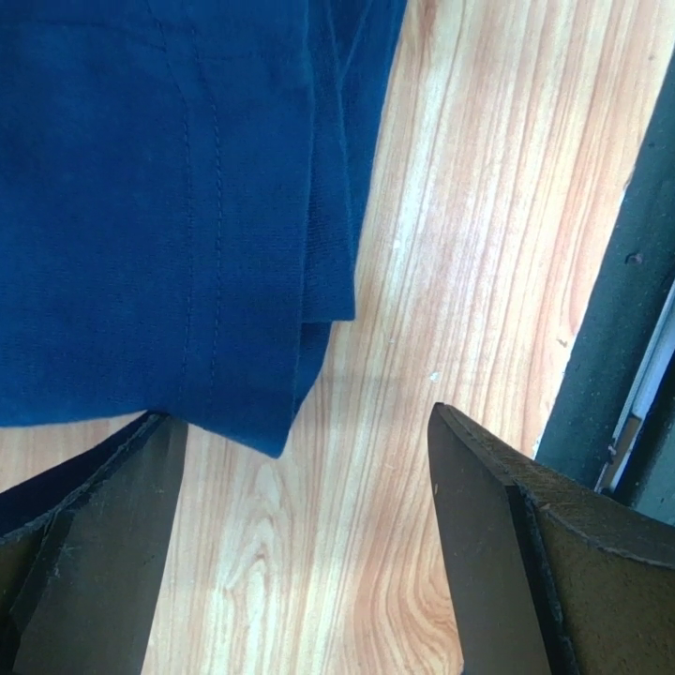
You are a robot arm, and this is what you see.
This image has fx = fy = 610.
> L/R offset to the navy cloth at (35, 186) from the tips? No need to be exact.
Left 2 in
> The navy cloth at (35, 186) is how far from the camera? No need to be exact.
About 5 in
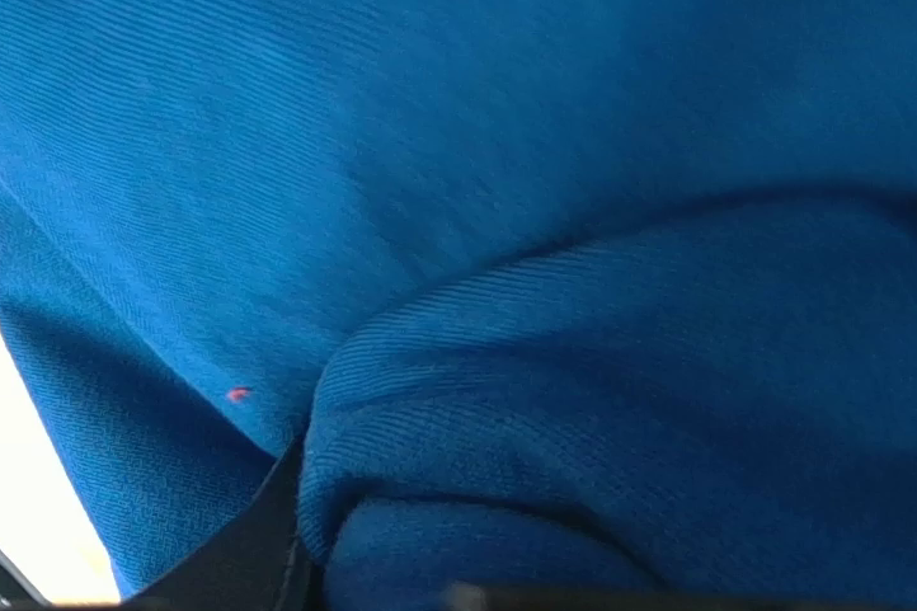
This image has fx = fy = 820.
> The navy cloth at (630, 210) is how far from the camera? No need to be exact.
About 4 in
